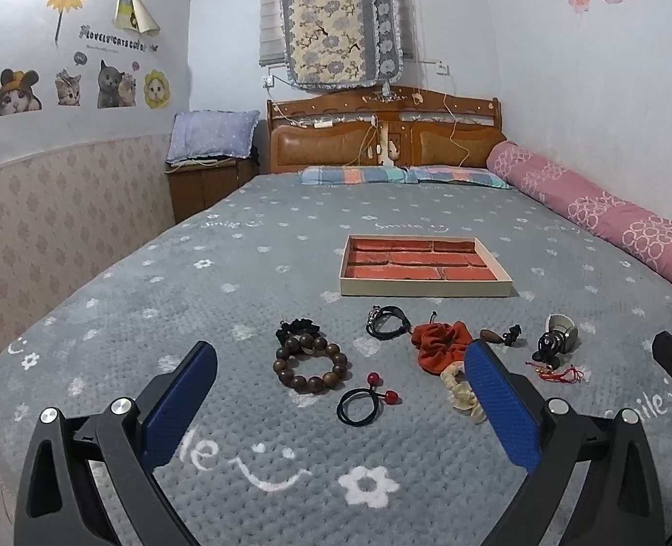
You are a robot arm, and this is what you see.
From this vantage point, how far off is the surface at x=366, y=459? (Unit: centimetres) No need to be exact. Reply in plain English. About 25 cm.
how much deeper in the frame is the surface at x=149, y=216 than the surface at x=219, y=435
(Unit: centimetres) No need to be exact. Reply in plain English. Close to 148 cm.
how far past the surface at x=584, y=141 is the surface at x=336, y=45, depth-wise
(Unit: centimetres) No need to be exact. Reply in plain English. Approximately 73 cm.
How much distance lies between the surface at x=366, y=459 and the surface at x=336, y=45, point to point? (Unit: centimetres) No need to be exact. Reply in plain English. Just about 237 cm.
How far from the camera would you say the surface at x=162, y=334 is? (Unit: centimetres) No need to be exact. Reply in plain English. 43 cm from the camera.
